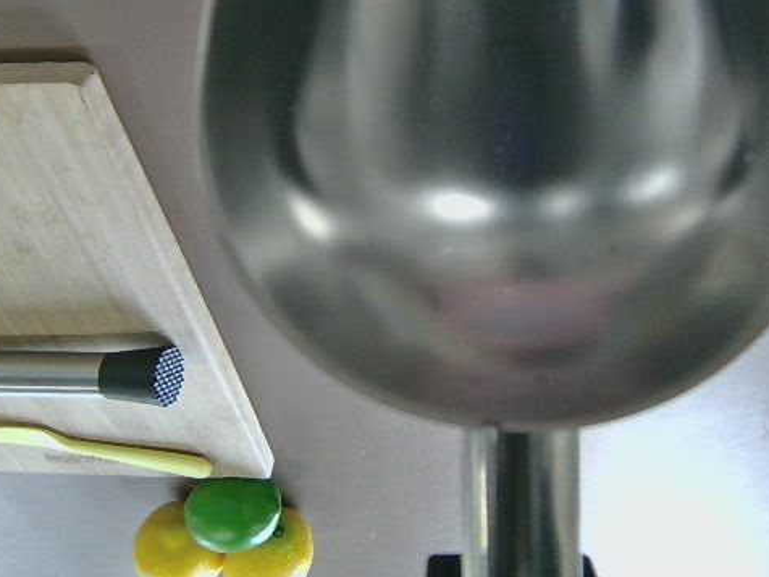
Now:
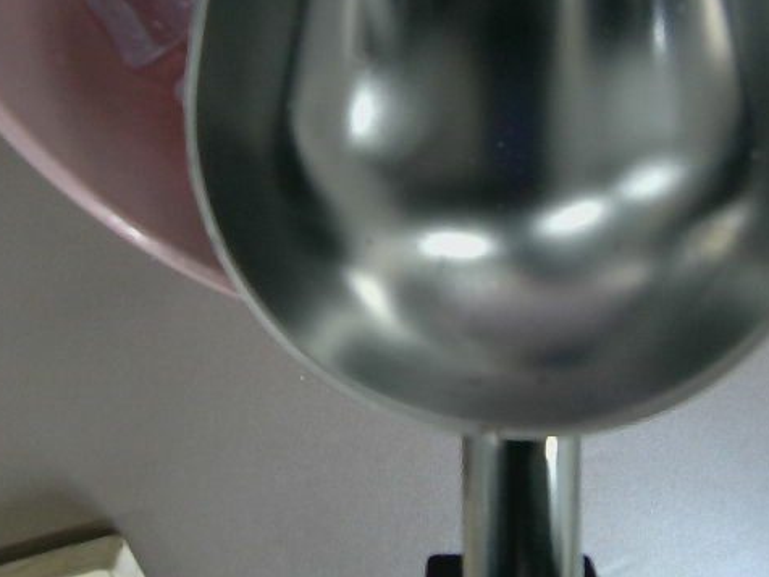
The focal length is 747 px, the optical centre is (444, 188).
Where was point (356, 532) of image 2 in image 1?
hidden
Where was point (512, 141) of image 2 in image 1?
moved
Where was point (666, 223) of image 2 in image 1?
moved
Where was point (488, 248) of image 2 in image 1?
moved
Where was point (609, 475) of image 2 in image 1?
hidden
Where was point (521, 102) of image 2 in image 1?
moved
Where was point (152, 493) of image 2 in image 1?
[124, 35]
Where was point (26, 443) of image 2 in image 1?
out of view
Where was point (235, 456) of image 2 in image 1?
[198, 18]
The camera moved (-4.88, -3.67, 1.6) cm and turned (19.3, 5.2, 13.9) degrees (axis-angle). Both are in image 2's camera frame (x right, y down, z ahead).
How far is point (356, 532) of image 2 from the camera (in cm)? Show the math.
Same point in image 1: hidden, so can't triangulate
Depth ~ 29.1 cm
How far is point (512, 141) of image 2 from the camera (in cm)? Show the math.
Same point in image 1: it moved, so can't triangulate
Depth ~ 12.9 cm
